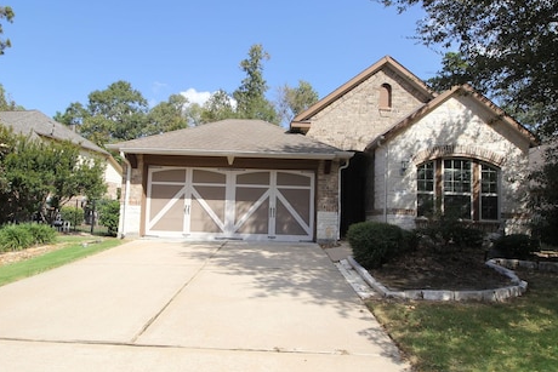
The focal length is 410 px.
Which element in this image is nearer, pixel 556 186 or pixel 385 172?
pixel 556 186

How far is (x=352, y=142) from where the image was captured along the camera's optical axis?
17301 millimetres

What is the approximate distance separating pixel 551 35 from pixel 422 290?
542 centimetres

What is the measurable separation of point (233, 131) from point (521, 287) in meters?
11.3

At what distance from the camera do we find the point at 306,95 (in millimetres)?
45856

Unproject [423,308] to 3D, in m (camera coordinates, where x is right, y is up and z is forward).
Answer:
(2.02, -1.71, 5.75)

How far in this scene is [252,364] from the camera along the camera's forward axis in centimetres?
393

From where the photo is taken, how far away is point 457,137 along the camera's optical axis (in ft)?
46.6

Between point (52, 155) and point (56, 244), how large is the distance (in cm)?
317

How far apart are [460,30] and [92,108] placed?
189ft

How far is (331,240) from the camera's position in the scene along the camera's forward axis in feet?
43.6

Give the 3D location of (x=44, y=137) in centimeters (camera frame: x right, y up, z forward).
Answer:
(-1297, 267, 2241)

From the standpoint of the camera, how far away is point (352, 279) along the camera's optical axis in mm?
7781

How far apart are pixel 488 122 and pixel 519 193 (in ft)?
9.79

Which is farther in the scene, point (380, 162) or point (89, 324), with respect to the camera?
point (380, 162)

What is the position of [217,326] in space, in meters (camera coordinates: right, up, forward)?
(-0.75, -1.72, 4.96)

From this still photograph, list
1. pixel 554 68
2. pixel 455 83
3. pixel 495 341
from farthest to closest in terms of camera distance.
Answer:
pixel 455 83
pixel 554 68
pixel 495 341

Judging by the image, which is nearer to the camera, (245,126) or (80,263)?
(80,263)

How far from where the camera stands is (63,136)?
26.0m

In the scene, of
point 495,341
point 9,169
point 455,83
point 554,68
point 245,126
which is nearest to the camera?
point 495,341

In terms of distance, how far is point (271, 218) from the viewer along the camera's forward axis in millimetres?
13762

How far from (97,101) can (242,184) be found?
5117 centimetres

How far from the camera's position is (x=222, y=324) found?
5.05m
